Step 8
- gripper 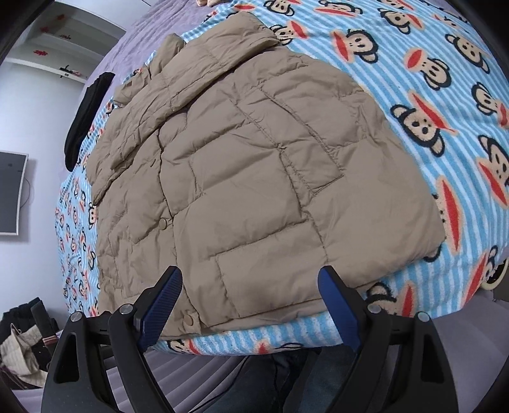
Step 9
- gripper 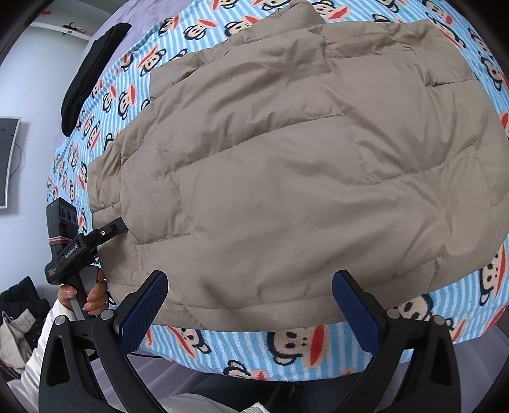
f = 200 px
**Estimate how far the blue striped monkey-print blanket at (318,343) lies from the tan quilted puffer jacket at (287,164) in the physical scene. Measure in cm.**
Roughly 18.3 centimetres.

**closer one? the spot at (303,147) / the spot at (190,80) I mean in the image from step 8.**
The spot at (303,147) is closer.

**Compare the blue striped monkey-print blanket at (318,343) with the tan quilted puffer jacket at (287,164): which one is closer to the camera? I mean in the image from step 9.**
The tan quilted puffer jacket is closer to the camera.

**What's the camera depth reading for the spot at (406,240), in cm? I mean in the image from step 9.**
10.0 centimetres.

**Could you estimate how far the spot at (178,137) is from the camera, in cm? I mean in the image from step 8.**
That's 24.8 centimetres.

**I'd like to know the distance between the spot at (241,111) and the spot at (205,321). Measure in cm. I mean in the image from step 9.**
It comes to 18.7 centimetres.

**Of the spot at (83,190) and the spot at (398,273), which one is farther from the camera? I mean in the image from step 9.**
The spot at (83,190) is farther.

